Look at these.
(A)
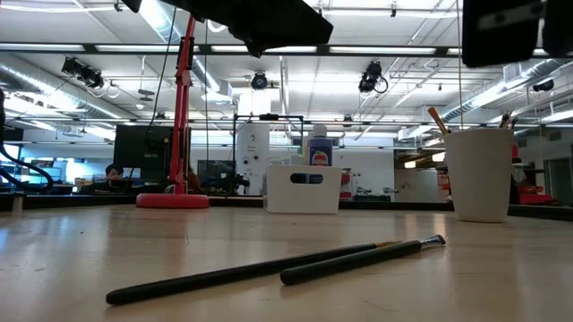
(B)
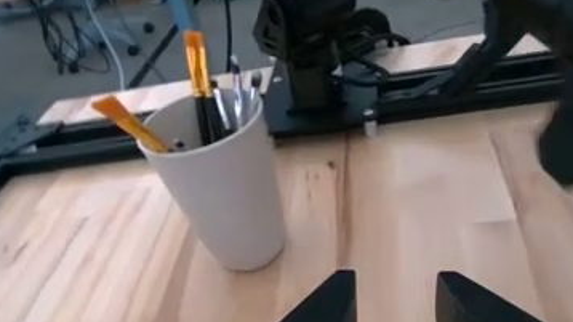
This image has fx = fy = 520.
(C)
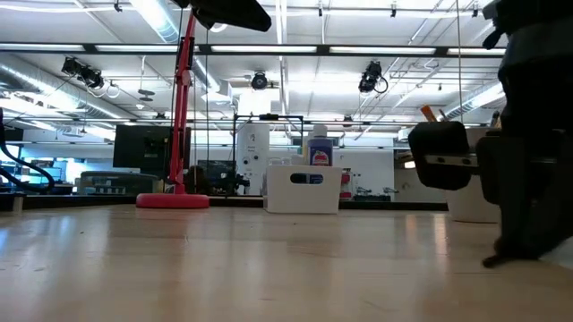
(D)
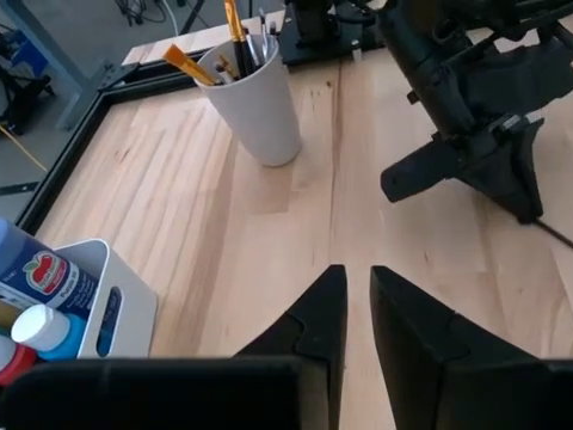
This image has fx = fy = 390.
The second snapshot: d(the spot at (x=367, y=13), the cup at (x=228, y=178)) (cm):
39.5
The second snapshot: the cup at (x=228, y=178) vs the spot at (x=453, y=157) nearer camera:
cup at (x=228, y=178)
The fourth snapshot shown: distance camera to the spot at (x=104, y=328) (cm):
30.6
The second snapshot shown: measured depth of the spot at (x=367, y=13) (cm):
66.0
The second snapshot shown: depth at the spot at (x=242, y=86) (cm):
37.3
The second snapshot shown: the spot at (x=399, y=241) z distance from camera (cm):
38.9
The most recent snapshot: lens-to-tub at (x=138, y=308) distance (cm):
34.9
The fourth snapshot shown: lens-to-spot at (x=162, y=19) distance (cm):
312.7
